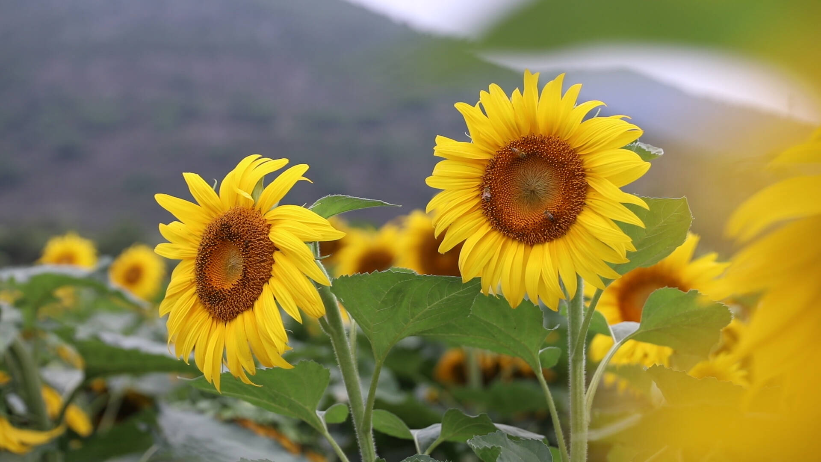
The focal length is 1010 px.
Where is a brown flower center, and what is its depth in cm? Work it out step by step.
Position in the image: (233, 262)
Opposite edges: (219, 320), (247, 208)
Size in the image = sqrt((247 - 219)^2 + (320 - 208)^2) = 115 px
Physical size ≈ 10.5 cm
Depth = focal length * physical size / size in the image = 1010 * 10.5 / 115 = 92.2 cm
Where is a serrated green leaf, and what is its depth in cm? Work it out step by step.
Position in the image: (403, 304)
Opposite edges: (346, 307), (479, 293)
Size in the image = sqrt((479 - 346)^2 + (307 - 293)^2) = 134 px
Physical size ≈ 12.1 cm
Depth = focal length * physical size / size in the image = 1010 * 12.1 / 134 = 91.2 cm
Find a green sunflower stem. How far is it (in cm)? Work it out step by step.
Position in the image: (577, 373)
Opposite edges: (577, 276), (577, 460)
Size in the image = 460 - 276 = 184 px
Physical size ≈ 17.0 cm
Depth = focal length * physical size / size in the image = 1010 * 17.0 / 184 = 93.3 cm
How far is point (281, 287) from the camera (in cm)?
88.8
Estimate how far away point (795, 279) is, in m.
0.487
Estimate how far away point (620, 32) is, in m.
0.423
